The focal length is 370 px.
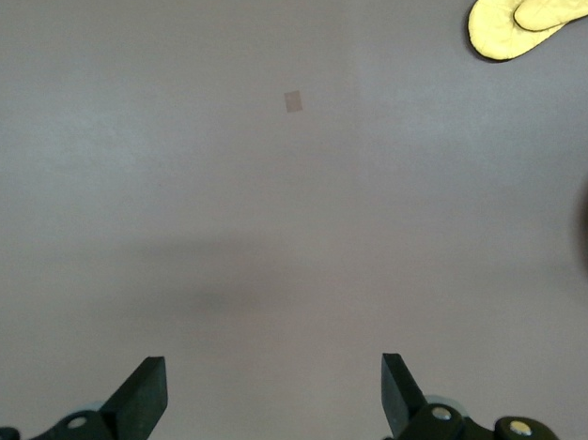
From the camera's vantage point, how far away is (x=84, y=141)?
23.10 inches

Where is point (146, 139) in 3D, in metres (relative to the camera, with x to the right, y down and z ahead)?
(-0.234, -0.128, 0.578)

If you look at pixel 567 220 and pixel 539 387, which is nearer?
pixel 567 220

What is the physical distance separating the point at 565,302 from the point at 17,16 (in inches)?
37.85

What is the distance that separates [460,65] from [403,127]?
4.65 inches

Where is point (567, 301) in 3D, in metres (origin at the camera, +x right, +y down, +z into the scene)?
(0.431, 0.129, 0.560)

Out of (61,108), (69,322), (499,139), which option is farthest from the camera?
(69,322)

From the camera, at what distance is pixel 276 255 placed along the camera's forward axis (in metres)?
0.587

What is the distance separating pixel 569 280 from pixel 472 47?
38.5 centimetres

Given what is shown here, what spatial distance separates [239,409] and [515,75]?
2.273 ft

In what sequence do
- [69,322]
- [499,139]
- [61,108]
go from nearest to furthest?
[499,139] → [61,108] → [69,322]

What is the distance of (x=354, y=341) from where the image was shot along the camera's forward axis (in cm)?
59.8

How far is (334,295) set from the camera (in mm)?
589

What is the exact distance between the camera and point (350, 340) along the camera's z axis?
1.962 ft

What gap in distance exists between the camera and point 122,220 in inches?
23.63

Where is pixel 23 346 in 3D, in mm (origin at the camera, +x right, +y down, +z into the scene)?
(-483, 227, 649)

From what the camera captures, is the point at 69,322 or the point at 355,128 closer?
the point at 355,128

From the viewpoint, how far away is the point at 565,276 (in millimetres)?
555

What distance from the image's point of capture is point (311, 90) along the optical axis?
54.7cm

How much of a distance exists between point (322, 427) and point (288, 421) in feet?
0.196

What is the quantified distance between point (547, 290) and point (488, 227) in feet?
0.456

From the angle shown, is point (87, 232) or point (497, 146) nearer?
point (497, 146)

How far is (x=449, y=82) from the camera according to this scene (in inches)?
20.87
